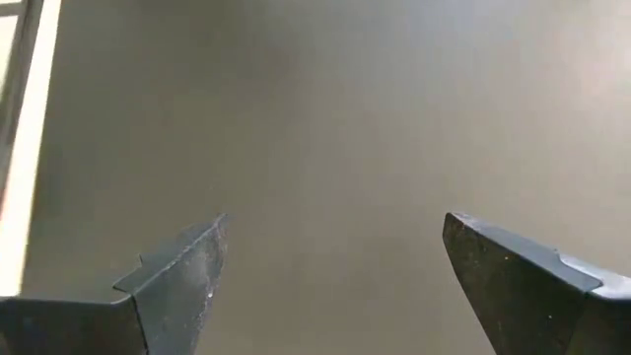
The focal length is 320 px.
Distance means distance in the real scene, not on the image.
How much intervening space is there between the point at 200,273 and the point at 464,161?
0.194m

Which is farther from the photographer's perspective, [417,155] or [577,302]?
[417,155]

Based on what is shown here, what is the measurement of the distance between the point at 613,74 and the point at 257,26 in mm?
271

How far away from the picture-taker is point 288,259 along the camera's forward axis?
0.694 ft

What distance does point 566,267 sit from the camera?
68mm

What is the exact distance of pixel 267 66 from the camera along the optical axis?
0.255 m

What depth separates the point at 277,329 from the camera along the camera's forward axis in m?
0.200

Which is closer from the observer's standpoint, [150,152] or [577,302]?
[577,302]

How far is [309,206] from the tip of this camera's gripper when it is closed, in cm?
11.2

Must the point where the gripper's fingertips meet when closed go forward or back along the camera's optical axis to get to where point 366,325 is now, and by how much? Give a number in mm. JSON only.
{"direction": "forward", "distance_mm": 88}

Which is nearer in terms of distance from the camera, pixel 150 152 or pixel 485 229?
pixel 485 229

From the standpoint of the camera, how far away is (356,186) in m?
0.222

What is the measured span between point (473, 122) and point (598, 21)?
0.132 m

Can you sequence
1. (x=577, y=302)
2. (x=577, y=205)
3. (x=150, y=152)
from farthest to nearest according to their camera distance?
1. (x=150, y=152)
2. (x=577, y=205)
3. (x=577, y=302)

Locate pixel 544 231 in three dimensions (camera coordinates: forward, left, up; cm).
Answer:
(20.4, -14.8, -3.4)

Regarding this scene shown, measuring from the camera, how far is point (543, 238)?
0.203 metres

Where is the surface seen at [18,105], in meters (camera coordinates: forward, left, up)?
(0.262, 0.243, 0.060)

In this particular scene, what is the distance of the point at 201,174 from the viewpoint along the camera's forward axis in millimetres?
233

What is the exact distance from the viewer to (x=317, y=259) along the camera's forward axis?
0.210 metres

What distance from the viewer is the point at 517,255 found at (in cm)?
7.5

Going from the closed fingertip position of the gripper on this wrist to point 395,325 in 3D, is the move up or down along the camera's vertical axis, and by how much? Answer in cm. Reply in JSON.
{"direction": "down", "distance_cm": 7.1}

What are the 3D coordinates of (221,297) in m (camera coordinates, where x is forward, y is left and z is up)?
(0.208, 0.060, -0.077)

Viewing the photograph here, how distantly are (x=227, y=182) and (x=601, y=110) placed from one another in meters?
0.268

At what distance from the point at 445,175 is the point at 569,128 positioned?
3.69 inches

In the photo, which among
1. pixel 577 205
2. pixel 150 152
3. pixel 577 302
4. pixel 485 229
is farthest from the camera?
pixel 150 152

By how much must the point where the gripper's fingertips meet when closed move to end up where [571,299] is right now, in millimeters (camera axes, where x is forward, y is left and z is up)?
(-48, -39, -5)

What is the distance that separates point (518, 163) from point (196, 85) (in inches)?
9.60
